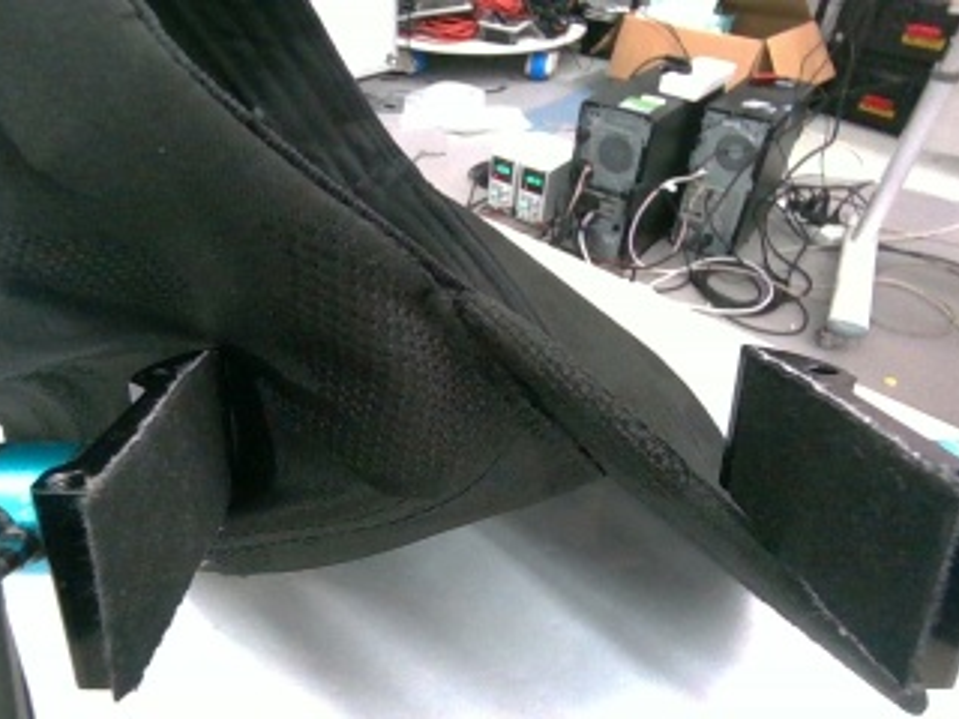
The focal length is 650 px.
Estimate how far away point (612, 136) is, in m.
1.377
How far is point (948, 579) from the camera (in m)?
0.066
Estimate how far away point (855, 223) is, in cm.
166.1
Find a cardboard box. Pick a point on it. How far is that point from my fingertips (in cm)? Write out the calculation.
Where the fingertips would meet: pixel (462, 396), depth: about 11.2 cm
Cardboard box: pixel (774, 43), depth: about 204.0 cm
Forward = object depth - fingertip depth = 204.0 - 11.2 = 192.8 cm
Right of the fingertips: about 113.8 cm
Down from the fingertips: about -100.0 cm
Straight-line distance = sqrt(forward^2 + right^2 + down^2) = sqrt(192.8^2 + 113.8^2 + (-100.0)^2) = 245.2 cm
